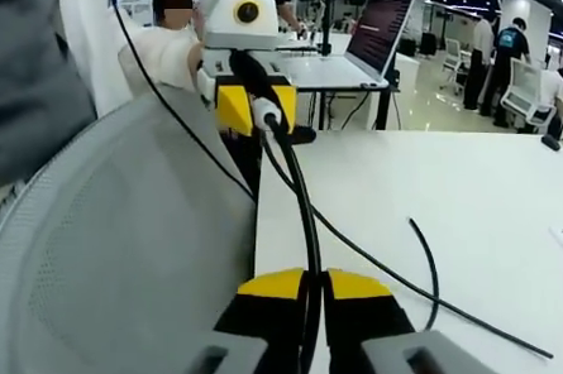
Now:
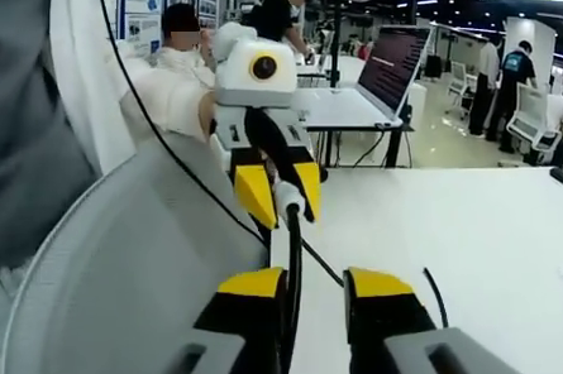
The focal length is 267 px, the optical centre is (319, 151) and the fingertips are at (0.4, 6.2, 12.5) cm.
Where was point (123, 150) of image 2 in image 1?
[121, 97]
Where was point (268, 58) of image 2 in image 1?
[251, 4]
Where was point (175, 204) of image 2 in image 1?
[167, 148]
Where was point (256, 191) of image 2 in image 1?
[235, 104]
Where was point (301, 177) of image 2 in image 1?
[279, 95]
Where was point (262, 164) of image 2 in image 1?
[242, 85]
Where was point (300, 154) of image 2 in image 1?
[279, 80]
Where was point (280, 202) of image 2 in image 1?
[257, 112]
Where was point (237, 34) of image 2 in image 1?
out of view
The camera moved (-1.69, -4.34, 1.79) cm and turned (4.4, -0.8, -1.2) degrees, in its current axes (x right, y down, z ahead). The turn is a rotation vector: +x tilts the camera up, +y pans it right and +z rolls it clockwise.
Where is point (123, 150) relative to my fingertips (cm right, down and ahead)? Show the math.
In image 1: (121, 97)
Lens distortion: too large to triangulate
Depth: about 22.6 cm
Right of the camera: about -20.6 cm
Down from the camera: about -0.1 cm
From the fingertips = (right, down, depth) - fingertips = (-20.6, -0.1, 22.6) - (0.4, 6.2, 12.5) = (-21.0, -6.3, 10.1) cm
If I closed now, would that point be between the fingertips? no
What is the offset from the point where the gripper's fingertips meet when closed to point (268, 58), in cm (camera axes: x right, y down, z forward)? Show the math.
In image 1: (251, 4)
Lens distortion: too large to triangulate
Depth: about 21.7 cm
Right of the camera: about -4.3 cm
Down from the camera: about -8.0 cm
From the fingertips = (right, down, depth) - fingertips = (-4.3, -8.0, 21.7) - (0.4, 6.2, 12.5) = (-4.7, -14.2, 9.2) cm
If I closed now, would that point be between the fingertips? no
